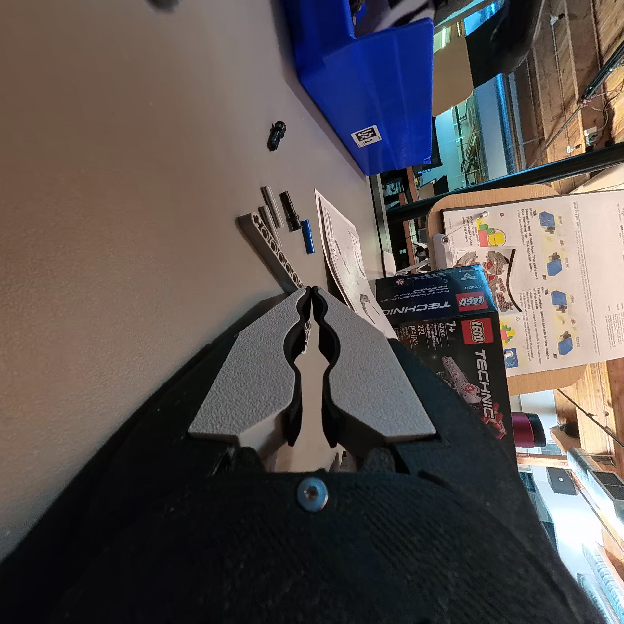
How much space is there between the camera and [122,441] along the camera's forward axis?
68mm

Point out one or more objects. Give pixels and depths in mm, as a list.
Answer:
- blue pin (308, 236): 187 mm
- long grey beam (270, 250): 132 mm
- small black connector (277, 135): 161 mm
- printed sheet (540, 277): 431 mm
- dark set box (449, 337): 319 mm
- blue bin (371, 84): 231 mm

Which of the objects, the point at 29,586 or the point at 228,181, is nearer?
the point at 29,586

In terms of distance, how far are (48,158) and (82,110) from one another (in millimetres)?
19

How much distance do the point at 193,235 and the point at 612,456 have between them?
7.004m

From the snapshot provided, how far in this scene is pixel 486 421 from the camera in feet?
1.056

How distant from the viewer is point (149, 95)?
9.0 cm

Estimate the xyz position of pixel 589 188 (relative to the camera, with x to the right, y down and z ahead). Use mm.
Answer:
(3328, -1486, 3145)

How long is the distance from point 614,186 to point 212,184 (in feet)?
15.707

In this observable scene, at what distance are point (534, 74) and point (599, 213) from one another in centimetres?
716.9

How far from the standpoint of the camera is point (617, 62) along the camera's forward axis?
3.013m

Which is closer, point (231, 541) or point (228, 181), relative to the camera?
point (231, 541)

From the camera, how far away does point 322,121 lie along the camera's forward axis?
0.886 ft

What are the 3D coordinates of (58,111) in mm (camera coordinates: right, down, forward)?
(-64, -50, 66)

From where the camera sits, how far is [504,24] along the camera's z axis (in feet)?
0.735

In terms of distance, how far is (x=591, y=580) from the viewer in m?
4.529

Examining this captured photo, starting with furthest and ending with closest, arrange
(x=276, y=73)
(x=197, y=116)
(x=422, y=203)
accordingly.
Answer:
(x=422, y=203) > (x=276, y=73) > (x=197, y=116)

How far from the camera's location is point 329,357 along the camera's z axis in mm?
107
